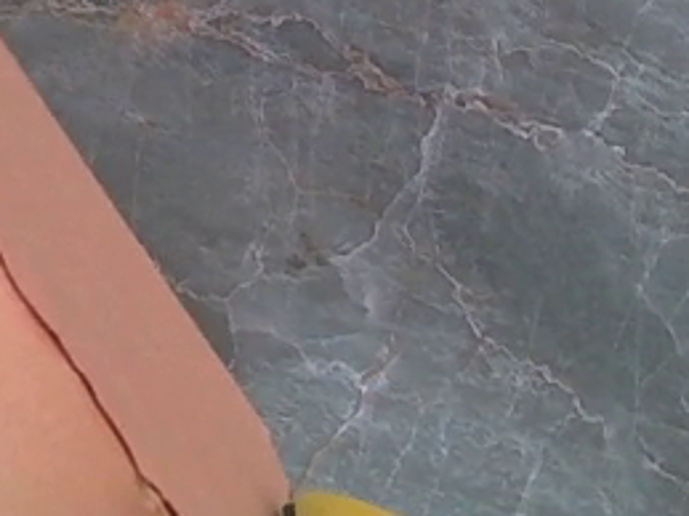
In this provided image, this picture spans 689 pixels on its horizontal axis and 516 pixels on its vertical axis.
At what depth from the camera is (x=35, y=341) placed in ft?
0.334

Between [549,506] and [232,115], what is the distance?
10.1 centimetres

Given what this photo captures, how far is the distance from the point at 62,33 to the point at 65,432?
0.123 m

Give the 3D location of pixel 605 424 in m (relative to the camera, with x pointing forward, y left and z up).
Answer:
(0.221, -0.053, -0.033)

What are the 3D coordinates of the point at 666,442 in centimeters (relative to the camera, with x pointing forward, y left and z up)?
(22.4, -6.6, -3.8)

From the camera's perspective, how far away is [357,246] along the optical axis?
21.3 centimetres

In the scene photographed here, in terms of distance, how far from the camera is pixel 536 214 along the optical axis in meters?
0.221

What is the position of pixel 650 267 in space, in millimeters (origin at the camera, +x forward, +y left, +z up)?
(226, -64, -1)

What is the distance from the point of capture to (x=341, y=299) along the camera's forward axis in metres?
0.212

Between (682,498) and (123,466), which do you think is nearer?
(123,466)

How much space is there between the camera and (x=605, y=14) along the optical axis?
227 millimetres

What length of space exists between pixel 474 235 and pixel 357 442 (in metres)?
0.048

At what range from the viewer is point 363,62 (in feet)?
0.707

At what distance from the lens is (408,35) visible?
218mm

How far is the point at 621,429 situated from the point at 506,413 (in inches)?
0.97

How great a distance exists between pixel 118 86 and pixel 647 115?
11.3cm

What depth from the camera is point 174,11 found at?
20.8 centimetres

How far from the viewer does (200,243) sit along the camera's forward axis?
20.7 centimetres

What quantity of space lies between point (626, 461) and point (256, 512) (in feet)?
0.490

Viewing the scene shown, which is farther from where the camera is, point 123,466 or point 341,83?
point 341,83
